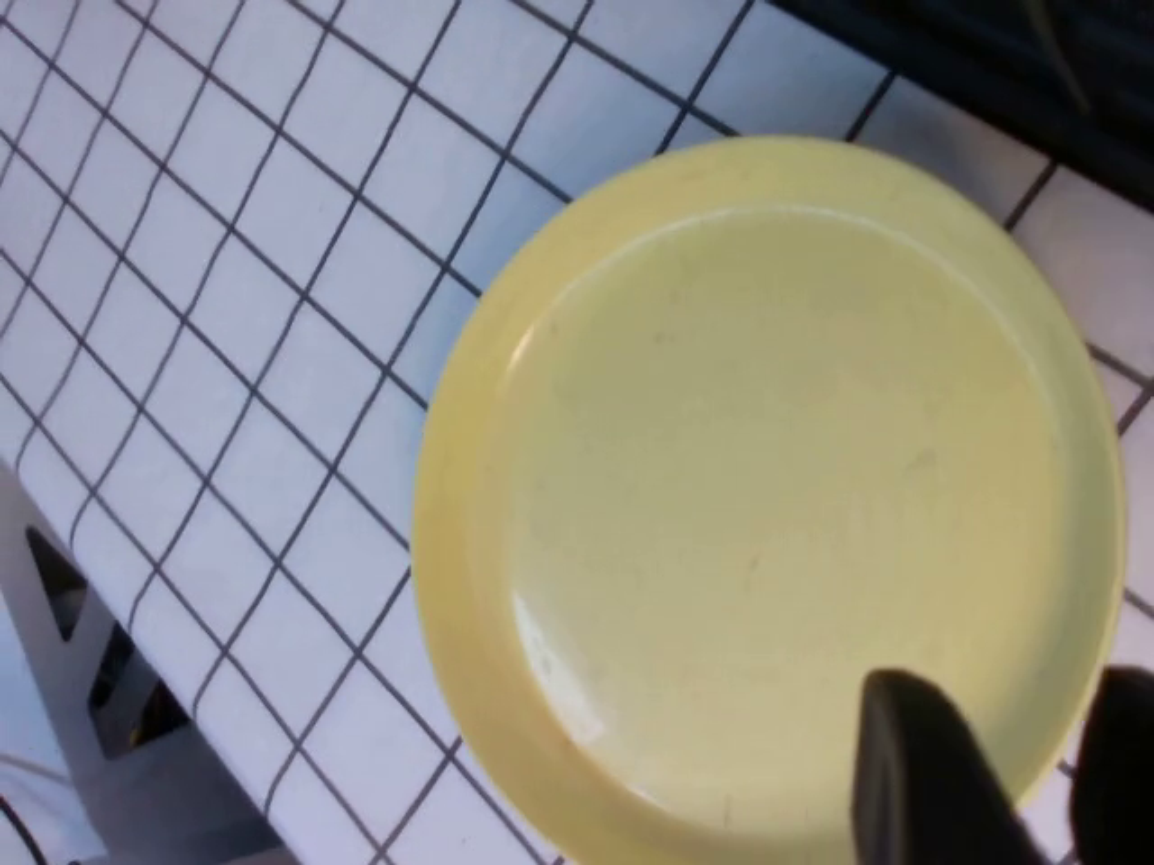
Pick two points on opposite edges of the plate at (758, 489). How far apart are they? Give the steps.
Actual size ≈ 20.1 cm
Edge pixels: (415, 500), (1124, 500)
Apparent size = 1124 - 415 = 709 px
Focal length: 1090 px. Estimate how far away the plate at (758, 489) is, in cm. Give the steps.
Depth = focal length · actual size / apparent size = 1090 · 20.1 / 709 = 30.9 cm
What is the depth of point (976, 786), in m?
0.09
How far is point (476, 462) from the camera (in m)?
0.35
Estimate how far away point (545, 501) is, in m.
0.34
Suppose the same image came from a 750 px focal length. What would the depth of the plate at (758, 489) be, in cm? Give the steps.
Depth = focal length · actual size / apparent size = 750 · 20.1 / 709 = 21.3 cm
